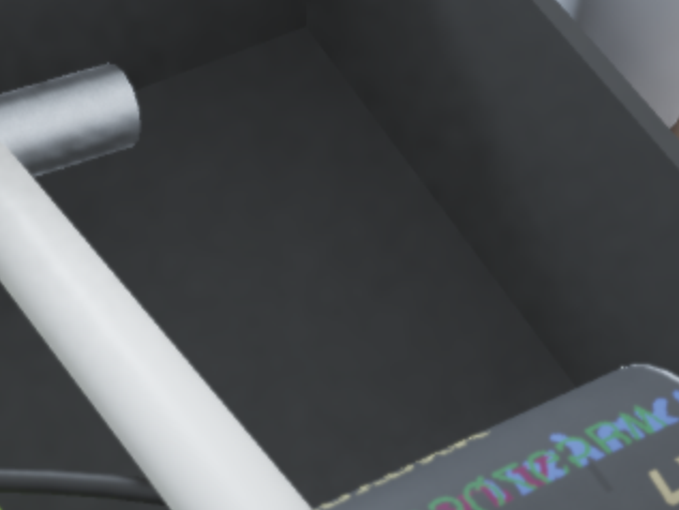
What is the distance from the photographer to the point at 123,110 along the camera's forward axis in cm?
49.9

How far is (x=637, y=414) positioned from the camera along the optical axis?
0.36 m

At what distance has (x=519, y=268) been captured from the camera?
1.756 feet

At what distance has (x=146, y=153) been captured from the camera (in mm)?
572

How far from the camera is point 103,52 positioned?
0.56 meters

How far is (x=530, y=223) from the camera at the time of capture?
1.697 ft

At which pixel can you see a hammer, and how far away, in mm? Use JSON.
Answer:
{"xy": [99, 333], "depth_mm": 407}
